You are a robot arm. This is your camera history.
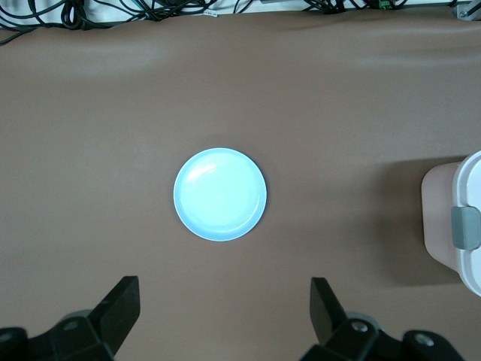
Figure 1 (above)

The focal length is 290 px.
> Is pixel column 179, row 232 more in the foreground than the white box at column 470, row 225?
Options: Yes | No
No
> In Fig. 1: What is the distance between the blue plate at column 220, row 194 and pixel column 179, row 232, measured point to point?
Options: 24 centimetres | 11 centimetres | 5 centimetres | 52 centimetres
11 centimetres
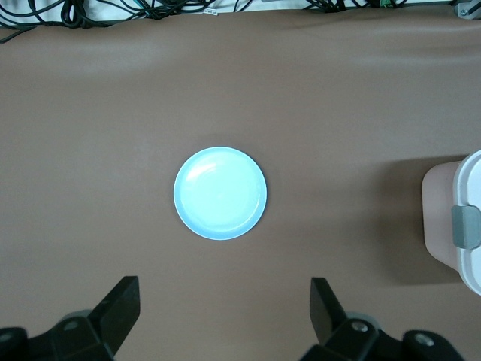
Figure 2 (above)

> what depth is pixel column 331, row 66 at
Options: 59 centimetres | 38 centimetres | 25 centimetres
59 centimetres
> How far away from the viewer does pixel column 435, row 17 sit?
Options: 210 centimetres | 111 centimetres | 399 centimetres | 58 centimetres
58 centimetres
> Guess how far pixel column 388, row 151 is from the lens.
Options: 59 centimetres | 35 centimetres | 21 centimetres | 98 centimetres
59 centimetres
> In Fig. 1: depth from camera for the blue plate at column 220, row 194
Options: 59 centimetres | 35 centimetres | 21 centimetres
59 centimetres
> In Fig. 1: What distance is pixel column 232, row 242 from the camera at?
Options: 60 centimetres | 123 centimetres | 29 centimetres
60 centimetres
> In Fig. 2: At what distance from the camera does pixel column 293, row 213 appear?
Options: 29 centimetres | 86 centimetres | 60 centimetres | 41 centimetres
60 centimetres
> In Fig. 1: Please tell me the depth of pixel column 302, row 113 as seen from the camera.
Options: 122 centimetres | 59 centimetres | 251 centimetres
59 centimetres
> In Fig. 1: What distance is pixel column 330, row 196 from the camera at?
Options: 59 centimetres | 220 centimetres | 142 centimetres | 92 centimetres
59 centimetres
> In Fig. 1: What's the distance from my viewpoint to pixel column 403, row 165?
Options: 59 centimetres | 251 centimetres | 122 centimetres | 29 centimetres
59 centimetres
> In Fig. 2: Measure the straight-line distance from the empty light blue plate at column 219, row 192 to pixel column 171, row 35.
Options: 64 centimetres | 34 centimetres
34 centimetres
